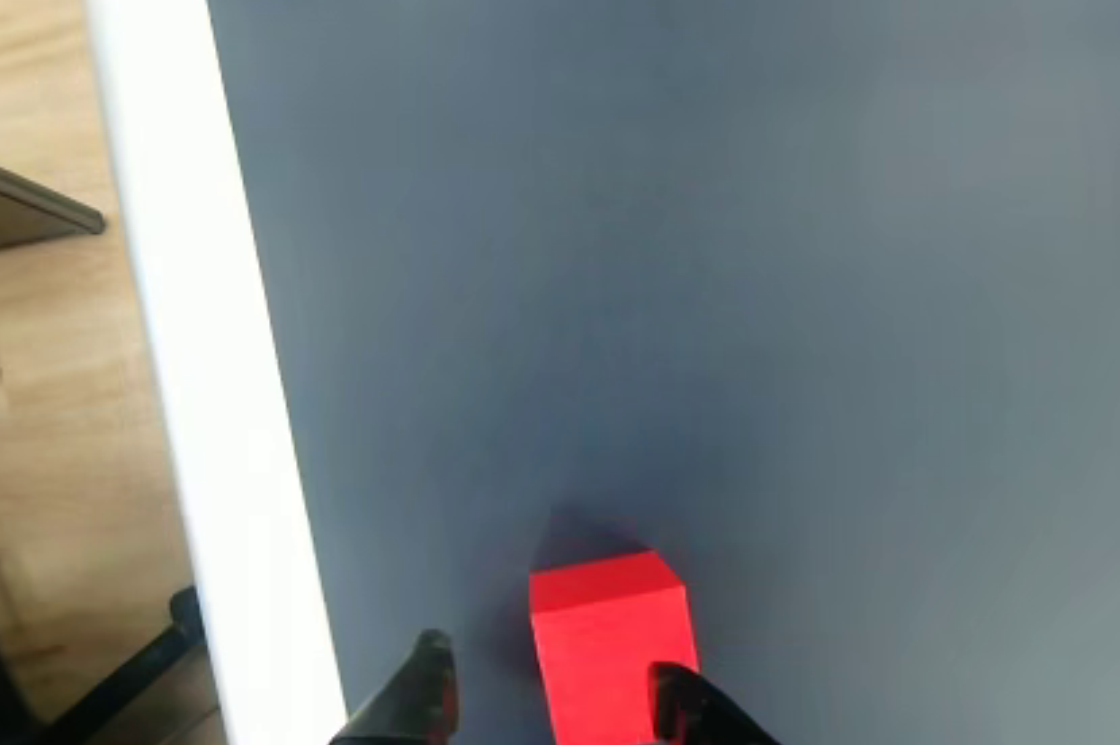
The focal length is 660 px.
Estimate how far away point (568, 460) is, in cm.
19.7
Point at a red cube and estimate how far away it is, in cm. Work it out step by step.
Position in the image: (608, 619)
Edge pixels: (540, 669), (691, 640)
Apparent size = sqrt((691 - 540)^2 + (669 - 640)^2) = 154 px
Real size: about 3.5 cm
Distance = focal length * real size / apparent size = 660 * 3.5 / 154 = 15.0 cm
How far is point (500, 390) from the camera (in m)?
0.196
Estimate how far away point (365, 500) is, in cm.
20.0
